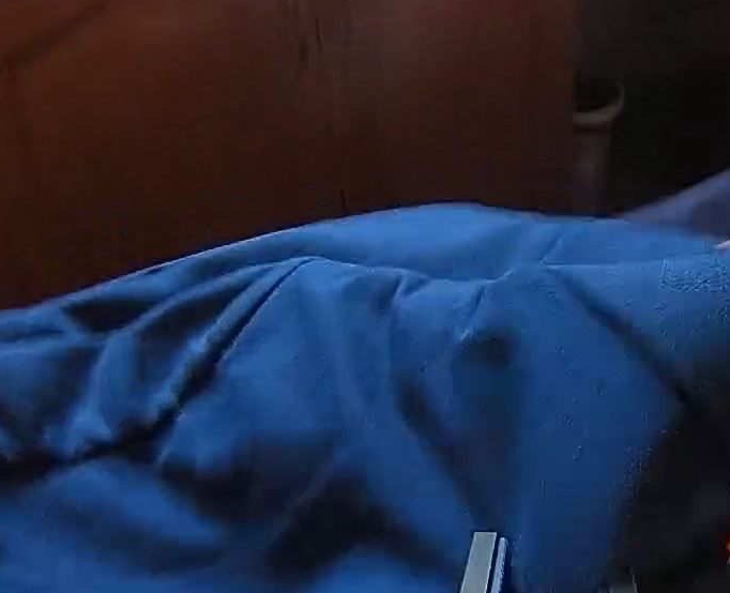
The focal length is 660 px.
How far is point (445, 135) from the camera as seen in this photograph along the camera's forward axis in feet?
2.765

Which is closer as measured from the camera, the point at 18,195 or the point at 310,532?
the point at 310,532

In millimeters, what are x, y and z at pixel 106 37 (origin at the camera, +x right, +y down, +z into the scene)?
(-259, -246, 578)

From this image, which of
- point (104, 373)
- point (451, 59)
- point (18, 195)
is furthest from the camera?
point (451, 59)

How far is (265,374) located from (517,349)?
2.63 inches

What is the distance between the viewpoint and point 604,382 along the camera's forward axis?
111mm

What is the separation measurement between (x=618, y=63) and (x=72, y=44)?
2.628 ft

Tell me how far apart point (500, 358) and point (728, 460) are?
0.047 metres

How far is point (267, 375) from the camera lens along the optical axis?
0.165m

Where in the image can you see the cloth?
(128,473)

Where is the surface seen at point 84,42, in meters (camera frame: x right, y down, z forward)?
(-0.278, -0.241, 0.567)

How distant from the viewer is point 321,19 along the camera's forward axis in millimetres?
678

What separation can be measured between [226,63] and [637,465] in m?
0.646

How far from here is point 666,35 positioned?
881 millimetres

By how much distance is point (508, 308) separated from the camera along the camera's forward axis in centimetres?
13.2

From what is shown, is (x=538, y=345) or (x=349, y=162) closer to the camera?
(x=538, y=345)

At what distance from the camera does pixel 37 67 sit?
21.93 inches

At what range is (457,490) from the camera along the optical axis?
12.2cm
